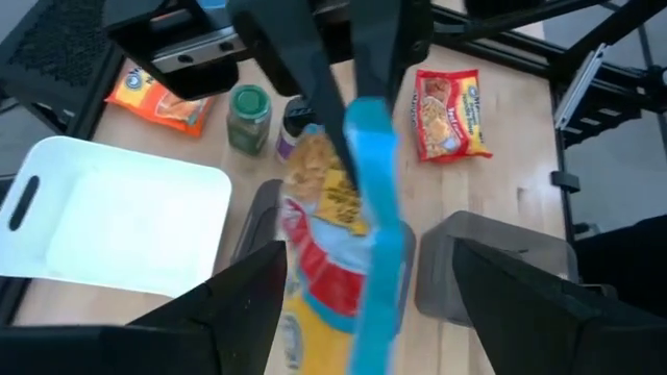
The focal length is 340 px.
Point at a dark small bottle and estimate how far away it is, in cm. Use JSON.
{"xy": [297, 118], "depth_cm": 37.6}
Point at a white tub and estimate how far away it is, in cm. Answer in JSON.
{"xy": [109, 218], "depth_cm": 38.9}
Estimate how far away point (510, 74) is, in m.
0.64
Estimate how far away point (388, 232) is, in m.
0.11
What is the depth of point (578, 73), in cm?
60.6
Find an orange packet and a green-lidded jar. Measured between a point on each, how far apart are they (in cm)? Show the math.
Orange packet: at (156, 96), depth ≈ 42.7 cm
Green-lidded jar: at (248, 118), depth ≈ 36.6 cm
Difference in the image plane ≈ 13.9 cm
Depth difference = 42.7 - 36.6 = 6.1 cm
Straight-line distance = sqrt(difference in the image plane^2 + depth difference^2) = sqrt(13.9^2 + 6.1^2) = 15.2 cm
